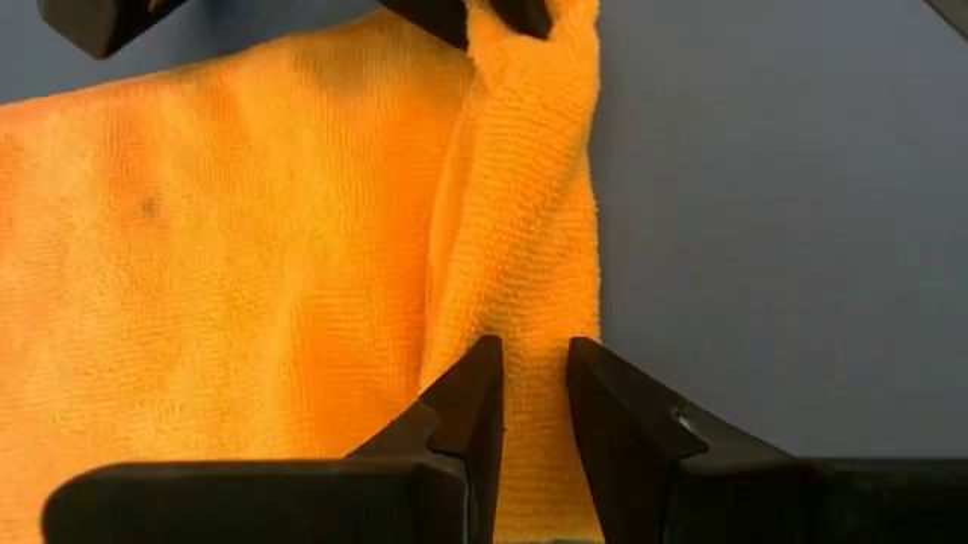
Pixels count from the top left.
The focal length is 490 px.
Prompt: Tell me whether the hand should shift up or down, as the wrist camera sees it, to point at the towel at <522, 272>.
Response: up

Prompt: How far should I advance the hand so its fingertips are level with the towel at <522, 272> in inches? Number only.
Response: 0.5

